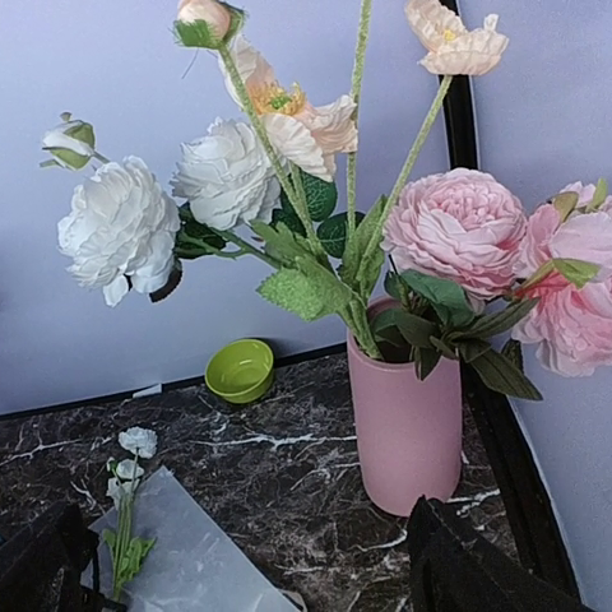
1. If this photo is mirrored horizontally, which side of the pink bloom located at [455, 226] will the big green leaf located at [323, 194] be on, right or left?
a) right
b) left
a
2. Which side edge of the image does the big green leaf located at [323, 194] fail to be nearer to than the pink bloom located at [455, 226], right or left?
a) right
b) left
a
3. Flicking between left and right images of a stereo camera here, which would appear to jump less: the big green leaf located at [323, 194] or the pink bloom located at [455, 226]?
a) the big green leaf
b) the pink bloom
a
